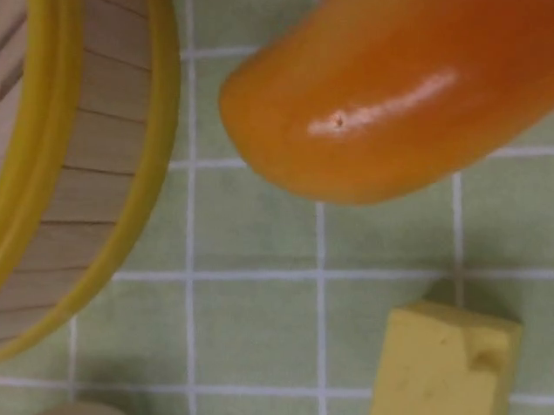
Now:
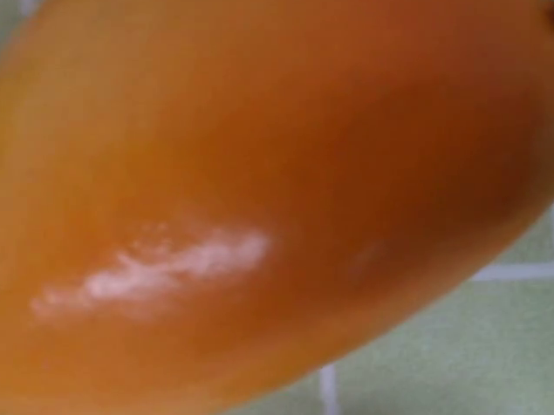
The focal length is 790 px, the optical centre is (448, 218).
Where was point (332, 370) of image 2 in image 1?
[460, 209]
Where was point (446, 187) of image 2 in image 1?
[535, 52]
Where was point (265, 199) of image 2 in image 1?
[450, 47]
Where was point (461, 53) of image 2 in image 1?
out of view
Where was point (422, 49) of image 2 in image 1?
out of view
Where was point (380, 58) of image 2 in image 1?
out of view
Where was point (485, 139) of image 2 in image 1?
out of view
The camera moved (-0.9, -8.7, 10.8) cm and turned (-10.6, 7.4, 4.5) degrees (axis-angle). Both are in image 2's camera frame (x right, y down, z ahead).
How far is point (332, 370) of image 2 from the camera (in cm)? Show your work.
In image 1: (460, 209)
Lens distortion: small
Without the rotation = (460, 209) rotated by (10.6, -7.4, -4.5) degrees = (350, 63)
Parallax in y = 63 - 370 = -307 px
Pixels from centre = 63 - 218 = -155 px
Depth = (focal length * move down - pixels from centre * move ahead) / parallax = (790 * (-8.7) - (-155) * 10.8) / (-307) = (-6873 - (-1674)) / (-307) = -5199 / (-307) = 16.9 cm
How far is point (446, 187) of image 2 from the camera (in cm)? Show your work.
In image 1: (535, 52)
Lens distortion: small
Without the rotation = (535, 52) rotated by (10.6, -7.4, -4.5) degrees = (415, -110)
Parallax in y = -110 - 187 = -297 px
Pixels from centre = -110 - 218 = -328 px
Depth = (focal length * move down - pixels from centre * move ahead) / parallax = (790 * (-8.7) - (-328) * 10.8) / (-297) = (-6873 - (-3542.4)) / (-297) = -3330.6 / (-297) = 11.2 cm
